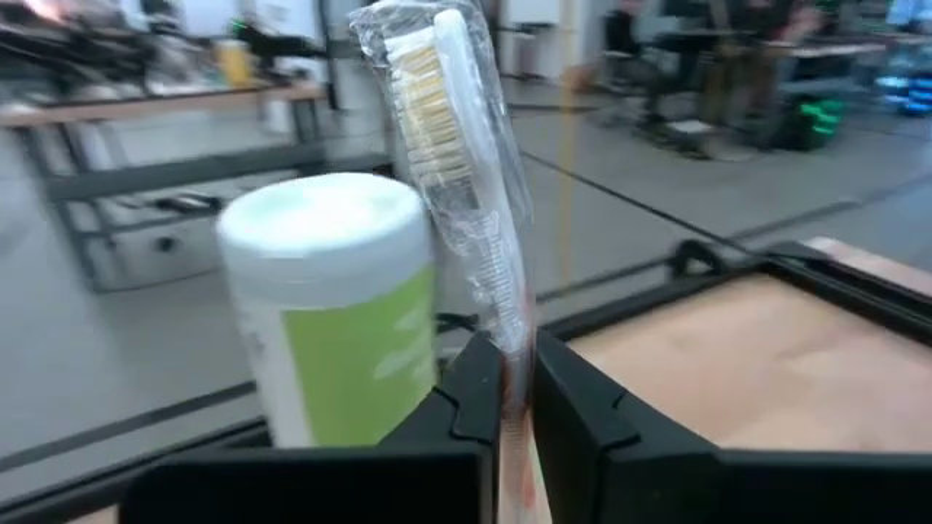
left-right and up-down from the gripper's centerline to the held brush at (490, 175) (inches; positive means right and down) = (-0.2, -1.6)
